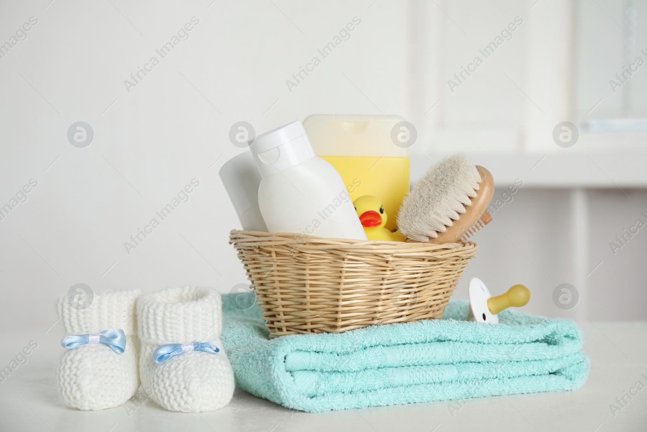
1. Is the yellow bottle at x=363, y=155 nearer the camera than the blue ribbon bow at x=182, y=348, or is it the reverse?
blue ribbon bow
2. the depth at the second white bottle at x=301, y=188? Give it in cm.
68.6
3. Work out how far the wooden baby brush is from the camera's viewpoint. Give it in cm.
70.1
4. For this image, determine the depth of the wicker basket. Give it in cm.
67.7
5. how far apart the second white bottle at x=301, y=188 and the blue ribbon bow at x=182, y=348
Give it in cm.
16.7
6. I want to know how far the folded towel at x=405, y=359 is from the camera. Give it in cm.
66.5
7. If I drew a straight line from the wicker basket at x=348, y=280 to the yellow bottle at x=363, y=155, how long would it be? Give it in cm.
20.1
